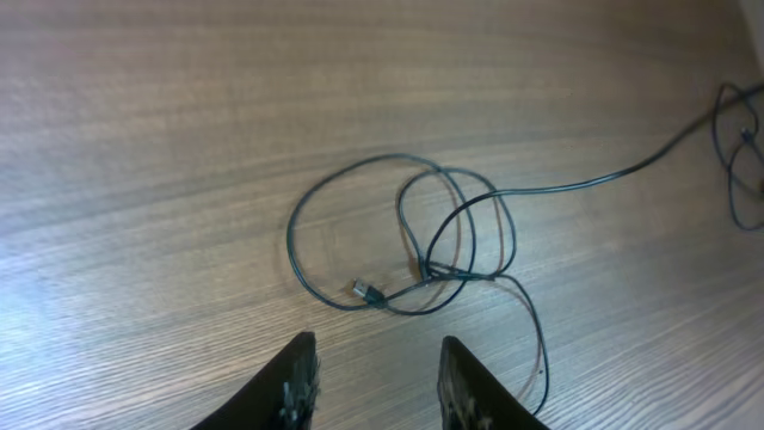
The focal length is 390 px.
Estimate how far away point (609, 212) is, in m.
0.49
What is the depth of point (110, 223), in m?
0.27
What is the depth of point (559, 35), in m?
0.51
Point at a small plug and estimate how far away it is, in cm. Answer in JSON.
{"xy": [373, 296], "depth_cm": 34.4}
